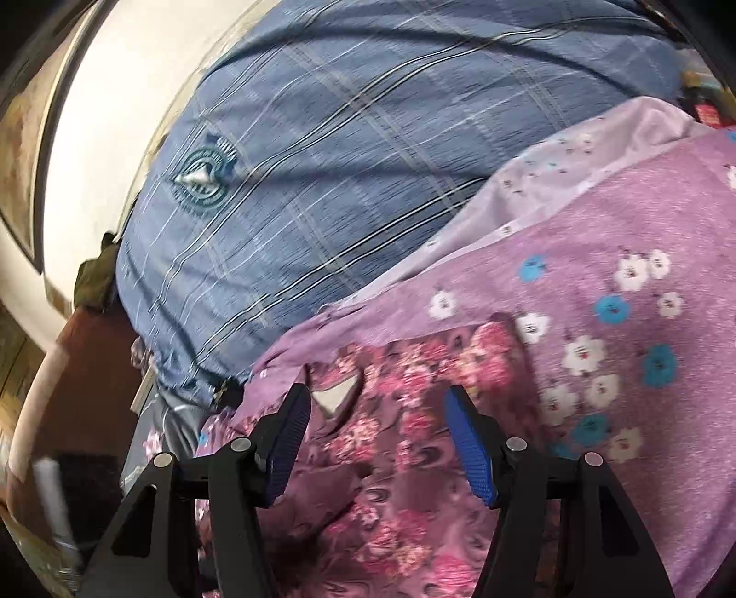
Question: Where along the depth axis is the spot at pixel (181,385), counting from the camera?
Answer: 52.1 cm.

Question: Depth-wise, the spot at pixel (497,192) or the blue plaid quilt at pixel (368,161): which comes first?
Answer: The spot at pixel (497,192).

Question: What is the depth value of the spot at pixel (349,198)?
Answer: 29.2 cm.

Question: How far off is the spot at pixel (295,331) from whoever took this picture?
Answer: 35.5 cm.

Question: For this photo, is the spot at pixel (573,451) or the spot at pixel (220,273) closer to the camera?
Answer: The spot at pixel (573,451).

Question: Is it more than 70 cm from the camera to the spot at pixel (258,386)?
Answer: No.

